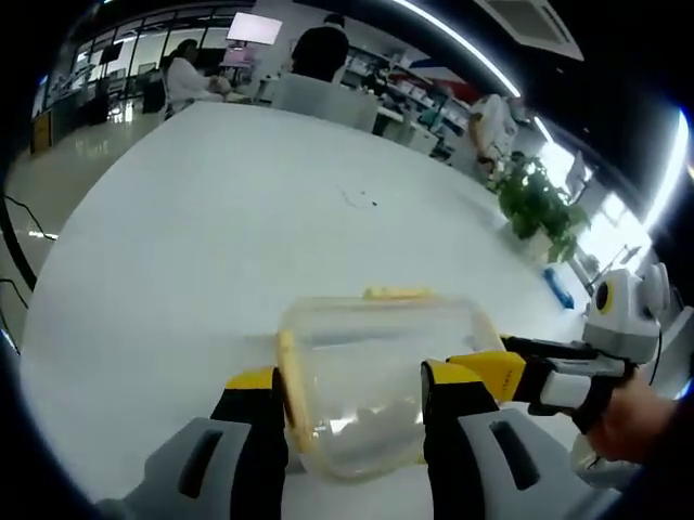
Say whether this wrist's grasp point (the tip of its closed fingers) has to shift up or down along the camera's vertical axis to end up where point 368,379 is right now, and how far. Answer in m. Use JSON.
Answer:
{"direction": "down", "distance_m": 0.046}

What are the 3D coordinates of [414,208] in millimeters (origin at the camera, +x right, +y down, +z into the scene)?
(127, -108, 462)

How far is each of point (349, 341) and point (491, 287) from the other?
32.2 centimetres

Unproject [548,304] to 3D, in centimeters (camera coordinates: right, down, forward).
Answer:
(53.9, 12.4, 46.0)

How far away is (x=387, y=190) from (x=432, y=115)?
4.54 meters

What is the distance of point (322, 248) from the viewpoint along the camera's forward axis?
0.885ft

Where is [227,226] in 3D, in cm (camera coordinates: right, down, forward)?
(-14.5, -3.8, 23.3)

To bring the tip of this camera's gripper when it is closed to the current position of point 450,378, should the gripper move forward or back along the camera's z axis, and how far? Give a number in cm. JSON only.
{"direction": "back", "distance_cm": 4.1}

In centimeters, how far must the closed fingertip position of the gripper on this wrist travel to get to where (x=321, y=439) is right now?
8.0

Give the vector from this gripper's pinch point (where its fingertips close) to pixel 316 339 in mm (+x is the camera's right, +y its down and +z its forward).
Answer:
(-28, 14, 52)

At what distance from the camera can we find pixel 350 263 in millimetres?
271

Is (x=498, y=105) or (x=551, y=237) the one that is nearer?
(x=551, y=237)

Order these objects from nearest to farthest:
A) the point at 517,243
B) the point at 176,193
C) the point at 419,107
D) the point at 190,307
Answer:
1. the point at 190,307
2. the point at 176,193
3. the point at 517,243
4. the point at 419,107

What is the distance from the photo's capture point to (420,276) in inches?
12.05

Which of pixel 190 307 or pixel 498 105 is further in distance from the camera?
pixel 498 105

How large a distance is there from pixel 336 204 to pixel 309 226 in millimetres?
84

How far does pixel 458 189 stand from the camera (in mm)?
783

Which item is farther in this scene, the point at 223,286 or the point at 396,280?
the point at 396,280

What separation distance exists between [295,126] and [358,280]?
22.43 inches

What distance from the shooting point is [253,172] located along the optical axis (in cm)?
33.0

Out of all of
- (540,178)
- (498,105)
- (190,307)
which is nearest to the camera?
(190,307)

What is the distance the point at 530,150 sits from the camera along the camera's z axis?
12.316 ft

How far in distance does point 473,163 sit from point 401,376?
141.6 centimetres

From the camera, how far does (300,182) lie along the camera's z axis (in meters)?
0.36

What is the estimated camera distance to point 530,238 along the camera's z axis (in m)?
0.56

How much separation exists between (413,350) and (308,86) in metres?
0.93

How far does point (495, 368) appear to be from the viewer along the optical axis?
0.344ft
